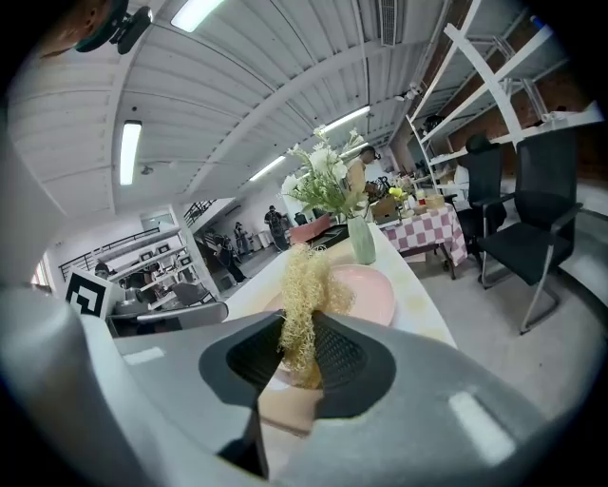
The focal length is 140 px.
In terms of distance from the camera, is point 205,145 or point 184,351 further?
point 205,145

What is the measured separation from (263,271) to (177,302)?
2.947 meters

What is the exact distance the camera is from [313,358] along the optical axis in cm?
9.2

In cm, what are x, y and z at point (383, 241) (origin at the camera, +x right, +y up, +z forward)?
(27.7, -0.5, 43.6)

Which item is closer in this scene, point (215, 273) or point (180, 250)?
point (180, 250)

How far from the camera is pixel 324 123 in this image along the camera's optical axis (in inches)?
112.60

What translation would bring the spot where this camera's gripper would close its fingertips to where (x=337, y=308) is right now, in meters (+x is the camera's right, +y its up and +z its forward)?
(0.040, -0.007, 0.010)

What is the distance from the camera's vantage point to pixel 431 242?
846 mm

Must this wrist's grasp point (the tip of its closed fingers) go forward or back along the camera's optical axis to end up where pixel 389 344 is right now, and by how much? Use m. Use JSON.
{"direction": "back", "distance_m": 0.054}

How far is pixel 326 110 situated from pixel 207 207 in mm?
4613

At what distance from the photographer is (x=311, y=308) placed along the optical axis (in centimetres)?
10.0

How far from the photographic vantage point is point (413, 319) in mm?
145

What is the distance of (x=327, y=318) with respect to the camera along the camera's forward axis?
9.0cm

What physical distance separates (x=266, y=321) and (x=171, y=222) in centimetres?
435.8

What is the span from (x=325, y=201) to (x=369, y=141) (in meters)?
5.487

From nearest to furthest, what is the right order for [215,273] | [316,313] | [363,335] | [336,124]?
[363,335] < [316,313] < [336,124] < [215,273]

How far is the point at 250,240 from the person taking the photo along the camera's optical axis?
4722mm

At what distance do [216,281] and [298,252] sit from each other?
4.235 metres

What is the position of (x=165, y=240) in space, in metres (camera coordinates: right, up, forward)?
(-3.119, -0.012, 2.637)

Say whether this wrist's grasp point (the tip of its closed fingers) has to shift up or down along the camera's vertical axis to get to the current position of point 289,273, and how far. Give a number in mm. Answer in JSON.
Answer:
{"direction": "up", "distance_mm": 25}

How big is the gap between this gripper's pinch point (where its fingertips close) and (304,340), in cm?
2.7

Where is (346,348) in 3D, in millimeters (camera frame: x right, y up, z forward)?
(26, -60, 66)

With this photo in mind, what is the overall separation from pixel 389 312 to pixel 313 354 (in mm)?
124

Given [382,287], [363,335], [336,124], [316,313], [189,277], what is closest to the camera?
[363,335]

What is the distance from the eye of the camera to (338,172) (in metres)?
0.315

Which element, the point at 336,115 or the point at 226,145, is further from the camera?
the point at 336,115

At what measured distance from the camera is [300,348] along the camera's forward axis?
94 millimetres
